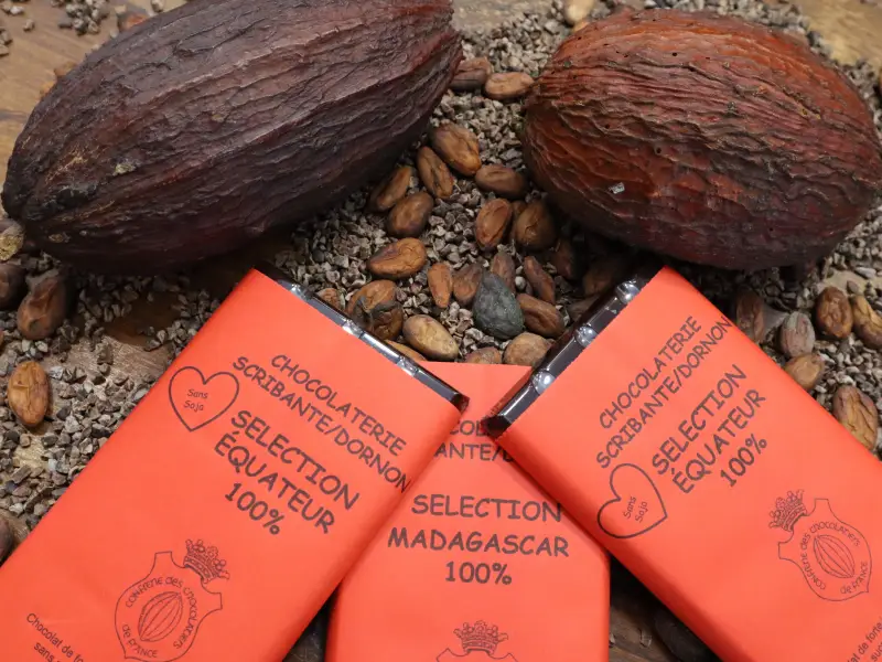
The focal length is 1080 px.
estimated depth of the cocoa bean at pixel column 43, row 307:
328 mm
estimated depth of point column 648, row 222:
308 mm
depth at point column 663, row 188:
303 mm
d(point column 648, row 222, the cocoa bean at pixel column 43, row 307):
182 mm
